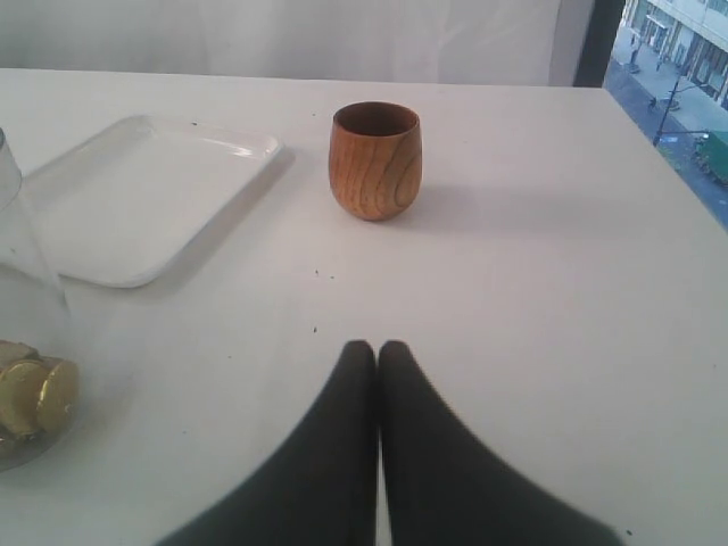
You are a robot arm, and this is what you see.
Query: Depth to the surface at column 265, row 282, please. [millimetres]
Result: 395
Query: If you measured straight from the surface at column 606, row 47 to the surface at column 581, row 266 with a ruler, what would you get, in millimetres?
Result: 557
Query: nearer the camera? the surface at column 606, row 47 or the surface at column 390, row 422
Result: surface at column 390, row 422
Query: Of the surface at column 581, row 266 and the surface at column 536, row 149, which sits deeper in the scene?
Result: surface at column 536, row 149
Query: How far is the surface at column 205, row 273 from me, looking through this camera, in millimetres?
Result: 401
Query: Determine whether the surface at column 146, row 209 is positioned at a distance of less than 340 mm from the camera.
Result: No
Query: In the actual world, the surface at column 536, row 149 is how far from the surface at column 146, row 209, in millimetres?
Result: 382
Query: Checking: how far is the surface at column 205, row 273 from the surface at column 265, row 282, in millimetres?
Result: 45
